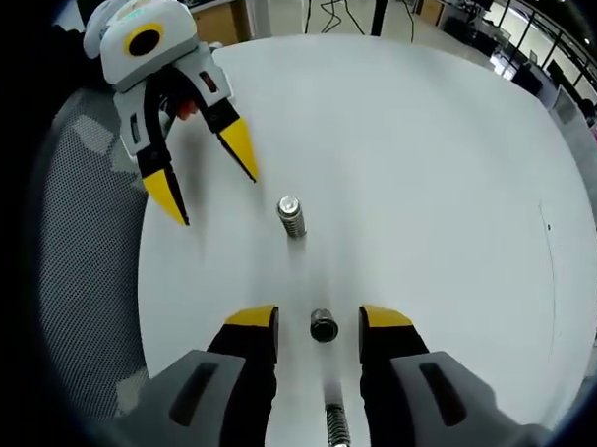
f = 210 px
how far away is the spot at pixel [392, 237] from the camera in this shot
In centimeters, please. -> 17.0 cm.
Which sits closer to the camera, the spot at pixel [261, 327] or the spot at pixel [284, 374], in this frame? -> The spot at pixel [261, 327].
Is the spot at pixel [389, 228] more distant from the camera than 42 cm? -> No.
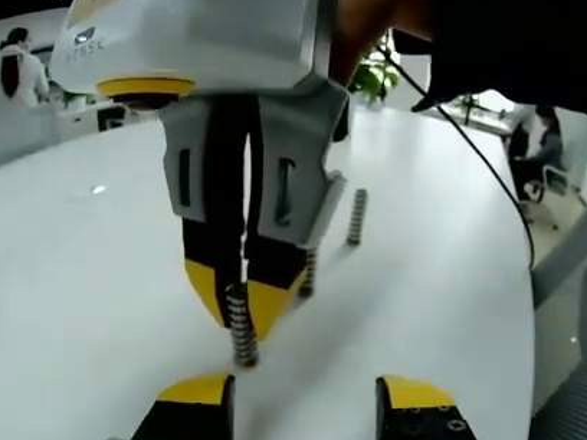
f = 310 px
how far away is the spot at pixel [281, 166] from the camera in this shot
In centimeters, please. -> 11.5 cm.
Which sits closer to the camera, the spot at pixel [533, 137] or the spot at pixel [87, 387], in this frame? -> The spot at pixel [87, 387].
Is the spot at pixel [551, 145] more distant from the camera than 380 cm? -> No.
